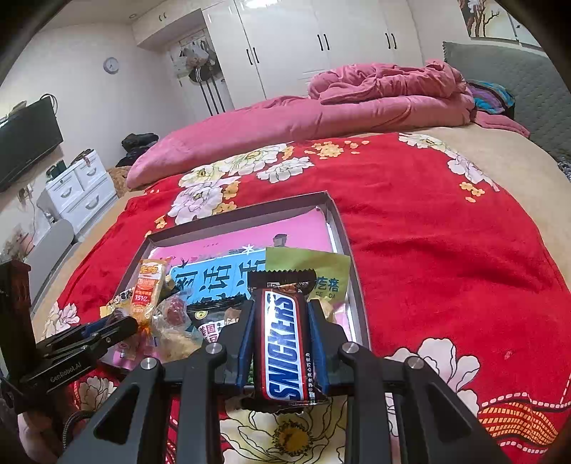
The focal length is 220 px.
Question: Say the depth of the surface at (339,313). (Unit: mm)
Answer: 184 millimeters

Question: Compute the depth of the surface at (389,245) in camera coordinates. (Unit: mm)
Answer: 213 millimeters

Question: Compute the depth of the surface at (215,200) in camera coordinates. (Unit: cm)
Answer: 39 centimeters

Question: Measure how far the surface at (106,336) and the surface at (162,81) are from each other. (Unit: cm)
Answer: 353 centimeters

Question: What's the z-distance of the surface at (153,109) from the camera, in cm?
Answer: 202 centimeters

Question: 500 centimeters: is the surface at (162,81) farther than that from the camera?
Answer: no

